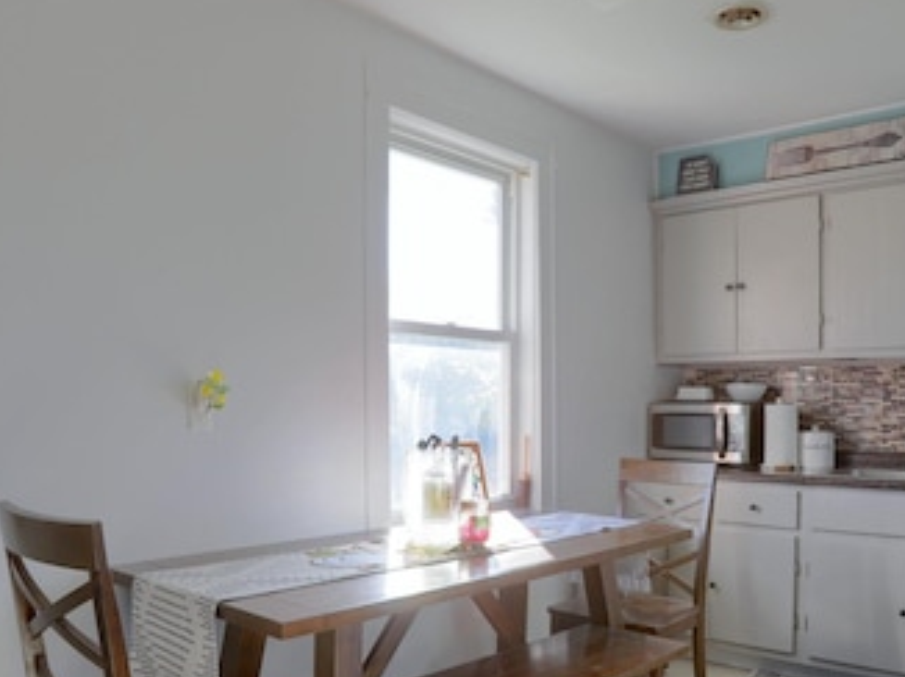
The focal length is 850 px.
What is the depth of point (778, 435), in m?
3.939
